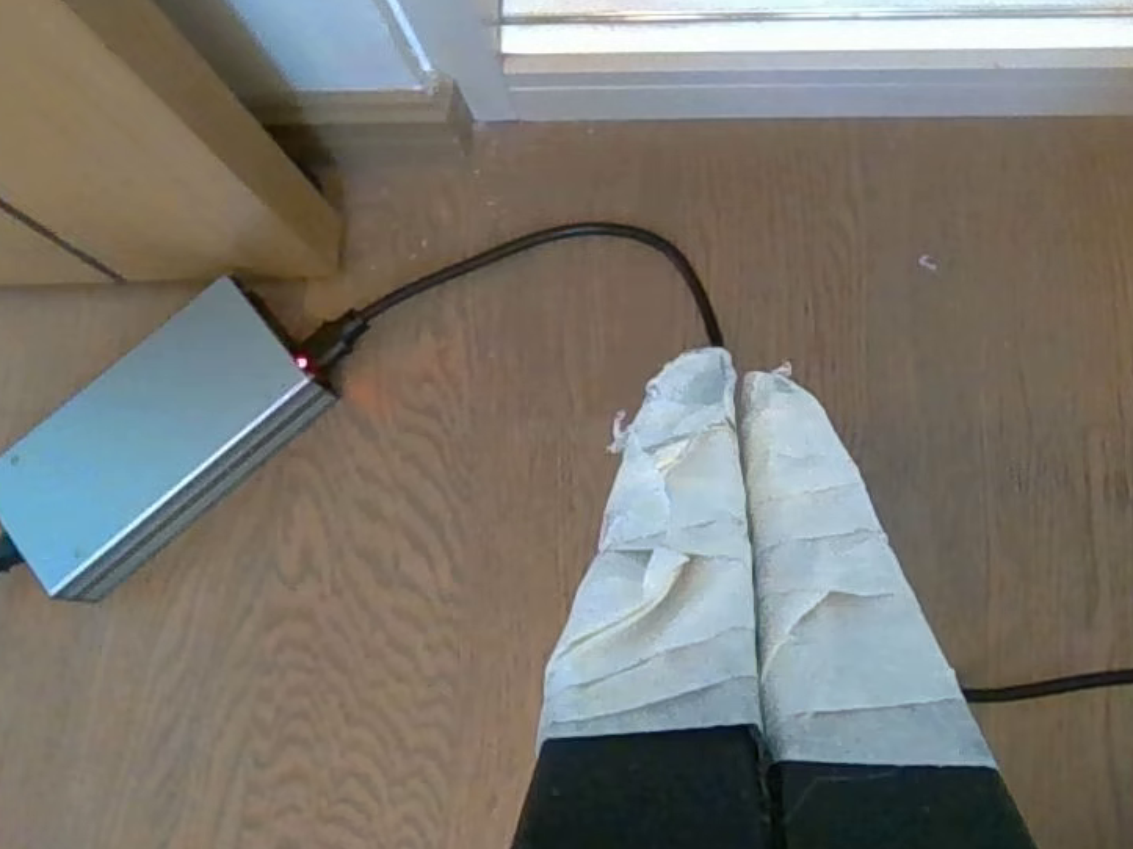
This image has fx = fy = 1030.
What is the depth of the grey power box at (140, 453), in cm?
66.5
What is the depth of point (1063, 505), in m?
0.67
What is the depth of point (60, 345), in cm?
75.7
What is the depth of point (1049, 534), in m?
0.67
